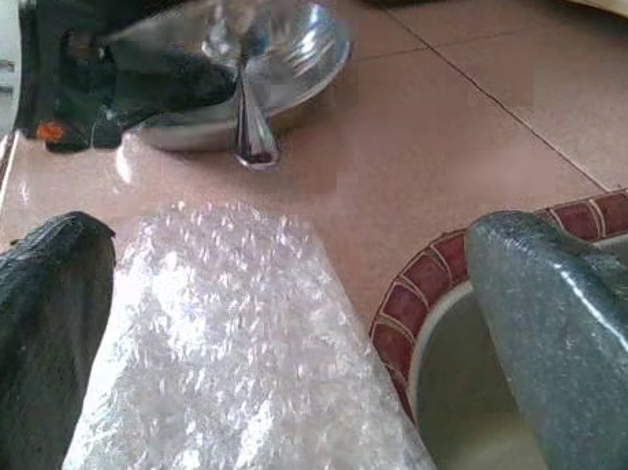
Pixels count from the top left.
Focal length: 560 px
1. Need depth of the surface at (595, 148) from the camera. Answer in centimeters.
~28.8 centimeters
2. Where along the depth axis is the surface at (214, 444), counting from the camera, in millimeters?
~141 millimeters
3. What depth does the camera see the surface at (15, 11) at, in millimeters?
~198 millimeters
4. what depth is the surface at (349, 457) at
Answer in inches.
~5.4 inches
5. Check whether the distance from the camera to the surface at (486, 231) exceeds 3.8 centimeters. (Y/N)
Y
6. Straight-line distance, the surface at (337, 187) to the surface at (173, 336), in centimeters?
~13.3 centimeters
